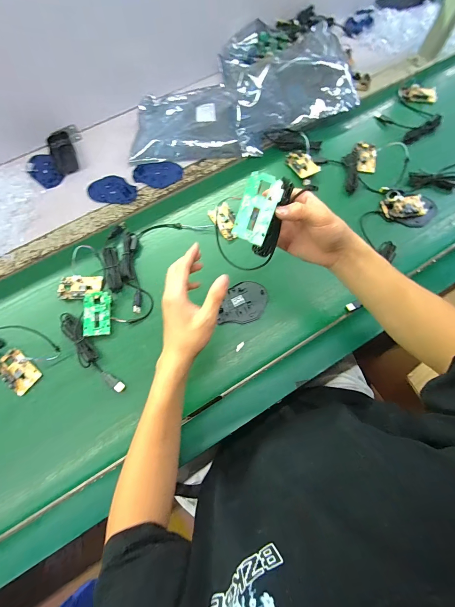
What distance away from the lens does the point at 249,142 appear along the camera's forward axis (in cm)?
62.8

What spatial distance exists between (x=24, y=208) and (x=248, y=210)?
543 mm

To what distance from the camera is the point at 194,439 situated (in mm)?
448

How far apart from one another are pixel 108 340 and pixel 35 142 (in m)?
0.747

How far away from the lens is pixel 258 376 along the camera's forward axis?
0.468 m

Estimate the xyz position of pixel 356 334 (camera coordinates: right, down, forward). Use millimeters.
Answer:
(227, 54, 494)

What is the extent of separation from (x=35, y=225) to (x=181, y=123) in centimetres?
39.4

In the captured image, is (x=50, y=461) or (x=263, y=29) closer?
(x=50, y=461)

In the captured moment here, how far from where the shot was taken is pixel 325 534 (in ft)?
0.737

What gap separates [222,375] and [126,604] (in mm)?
282

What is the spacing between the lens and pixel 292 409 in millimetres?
513

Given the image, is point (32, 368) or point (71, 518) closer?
point (71, 518)

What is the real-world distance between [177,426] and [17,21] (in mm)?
1003

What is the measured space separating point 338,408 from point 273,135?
0.607 metres

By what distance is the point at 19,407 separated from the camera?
1.561 feet

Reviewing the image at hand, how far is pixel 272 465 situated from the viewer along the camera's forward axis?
14.11 inches

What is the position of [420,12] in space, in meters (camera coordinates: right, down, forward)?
(0.572, -0.858, 0.826)

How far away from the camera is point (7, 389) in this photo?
1.552 feet

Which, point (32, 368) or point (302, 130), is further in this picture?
point (302, 130)

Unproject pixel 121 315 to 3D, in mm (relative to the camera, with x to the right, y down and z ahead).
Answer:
(-194, 21, 510)

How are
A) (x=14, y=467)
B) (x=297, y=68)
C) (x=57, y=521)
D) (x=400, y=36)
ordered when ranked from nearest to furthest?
(x=57, y=521) < (x=14, y=467) < (x=297, y=68) < (x=400, y=36)

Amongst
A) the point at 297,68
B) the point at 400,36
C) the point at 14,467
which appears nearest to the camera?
the point at 14,467

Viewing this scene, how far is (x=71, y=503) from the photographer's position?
0.428m
